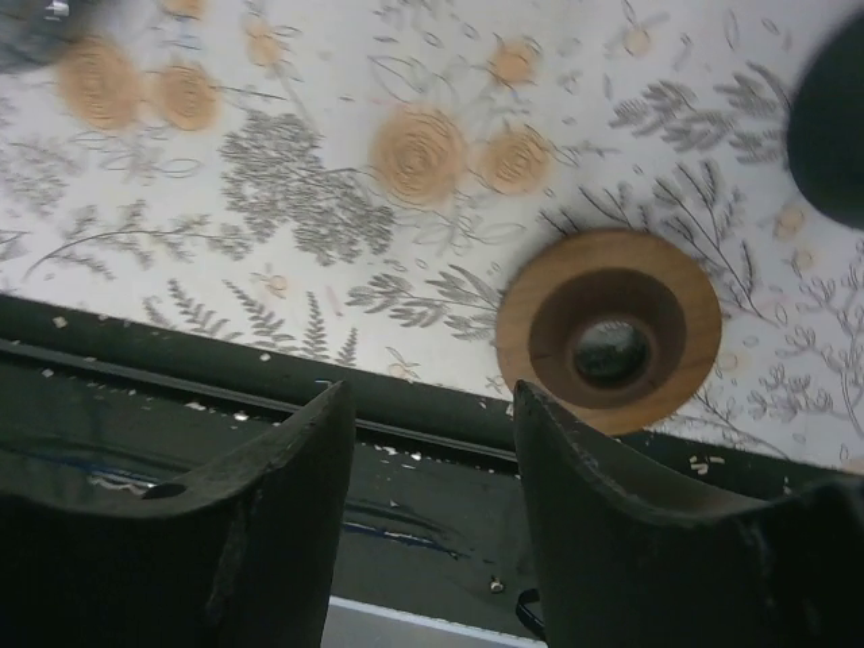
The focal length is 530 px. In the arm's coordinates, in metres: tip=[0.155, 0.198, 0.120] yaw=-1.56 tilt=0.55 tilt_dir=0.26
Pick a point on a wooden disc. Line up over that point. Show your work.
Wooden disc: at (604, 276)
Spot straight below the gripper: (468, 293)
Gap right in the image ≈ 0.059 m
Gap up in the image ≈ 0.012 m
Image right, in the arm's axes = (cos(yaw), sin(yaw)) = (cos(-1.56), sin(-1.56)) = (0.011, -1.000)
Image up, in the arm's axes = (-sin(yaw), cos(yaw)) = (1.000, 0.011)
Move = gap right × image right + gap up × image up = 0.059 × (0.011, -1.000) + 0.012 × (1.000, 0.011) = (0.013, -0.059) m
New position = tip + move = (0.155, 0.198) + (0.013, -0.059) = (0.168, 0.139) m
Length of the move = √(0.013² + (-0.059)²) = 0.060 m
Lined up before the move (within 0.02 m)? 0.060 ≥ 0.02, so no
